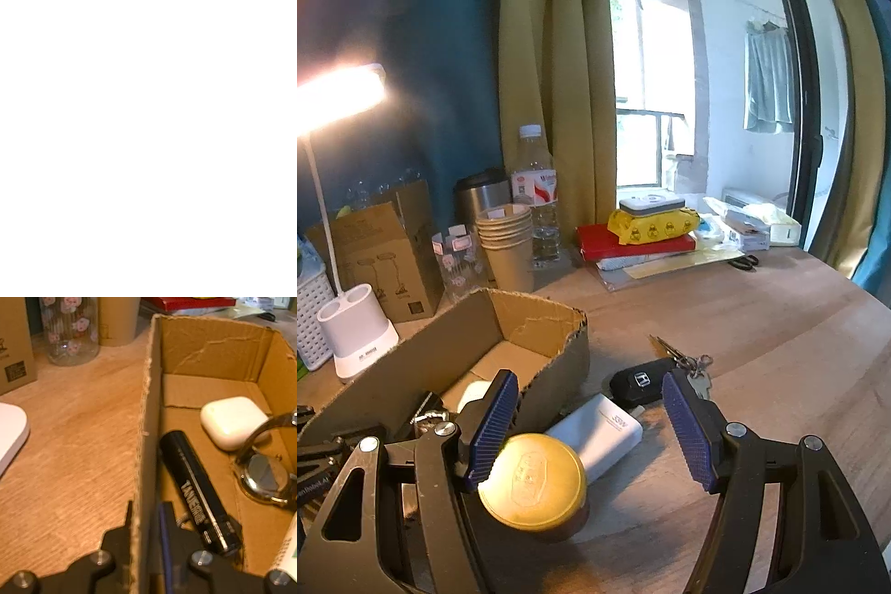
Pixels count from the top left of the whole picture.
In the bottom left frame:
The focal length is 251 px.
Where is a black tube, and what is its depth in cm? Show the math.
Location: (196, 490)
Edges: (184, 501), (212, 486)
Span in pixels = √((212 - 184)² + (501 - 486)²) = 32 px
Actual span ≈ 1.8 cm
Depth = focal length · actual span / span in pixels = 251 · 1.8 / 32 = 14.1 cm
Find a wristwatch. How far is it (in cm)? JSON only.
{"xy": [263, 476], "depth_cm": 15.5}
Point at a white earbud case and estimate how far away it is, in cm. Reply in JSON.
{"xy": [231, 422], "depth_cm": 17.3}
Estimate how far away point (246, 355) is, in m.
0.23
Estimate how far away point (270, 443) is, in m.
0.19
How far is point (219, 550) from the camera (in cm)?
11.2
